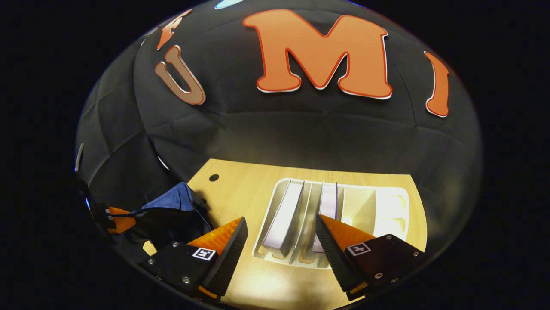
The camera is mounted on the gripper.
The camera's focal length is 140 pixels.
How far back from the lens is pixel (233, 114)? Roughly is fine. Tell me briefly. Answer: Roughly 45 cm from the viewpoint.
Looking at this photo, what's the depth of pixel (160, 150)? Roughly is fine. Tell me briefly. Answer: Depth: 69 cm.
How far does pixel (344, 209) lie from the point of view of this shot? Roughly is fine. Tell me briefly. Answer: I'd say 36 cm.
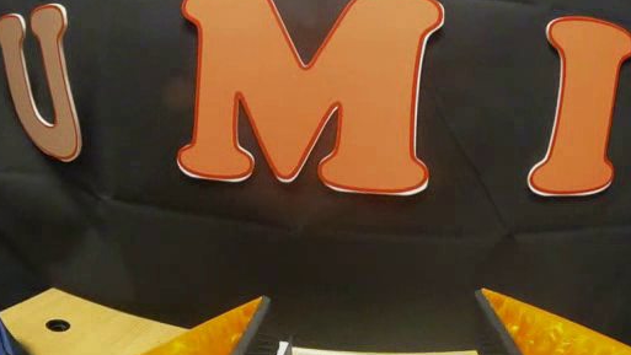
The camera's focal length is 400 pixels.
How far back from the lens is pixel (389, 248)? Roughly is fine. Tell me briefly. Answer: Roughly 59 cm from the viewpoint.
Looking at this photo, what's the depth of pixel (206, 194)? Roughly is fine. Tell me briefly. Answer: Depth: 60 cm.
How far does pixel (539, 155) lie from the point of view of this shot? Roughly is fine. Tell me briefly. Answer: I'd say 50 cm.
